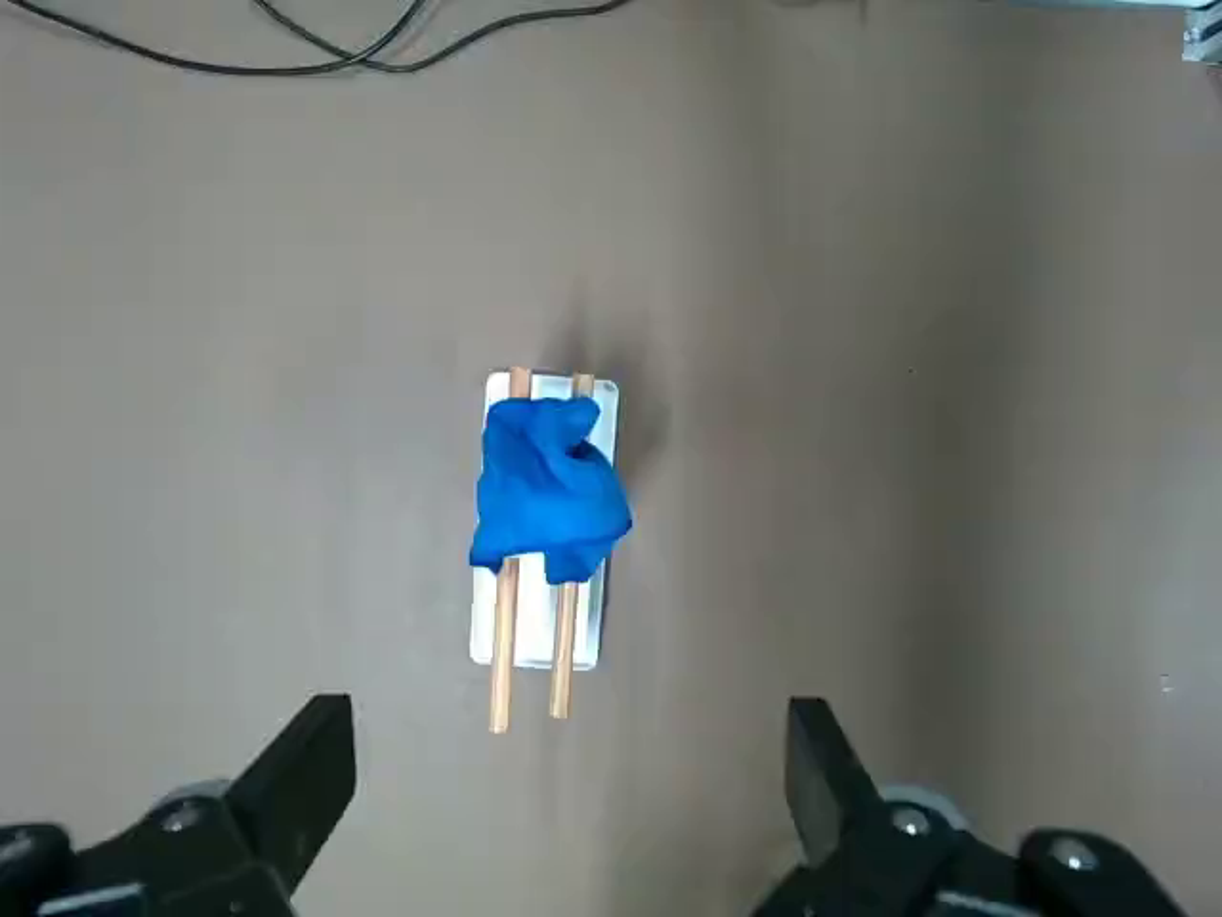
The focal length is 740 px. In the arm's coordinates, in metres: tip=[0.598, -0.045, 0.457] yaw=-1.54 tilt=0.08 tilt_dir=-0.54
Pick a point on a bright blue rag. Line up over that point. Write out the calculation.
Bright blue rag: at (548, 491)
Where the gripper would land: (586, 533)
Offset right in the image ≈ -0.020 m
Offset up in the image ≈ 0.023 m
Image right, in the arm's axes = (cos(yaw), sin(yaw)) = (cos(-1.54), sin(-1.54)) = (0.031, -1.000)
Image up, in the arm's axes = (-sin(yaw), cos(yaw)) = (1.000, 0.031)
Move = offset right × image right + offset up × image up = -0.020 × (0.031, -1.000) + 0.023 × (1.000, 0.031) = (0.022, 0.021) m
New position = tip + move = (0.598, -0.045) + (0.022, 0.021) = (0.620, -0.024) m
Distance to move = √(0.022² + 0.021²) = 0.030 m
Lined up before the move (within 0.02 m)? 0.030 ≥ 0.02, so no
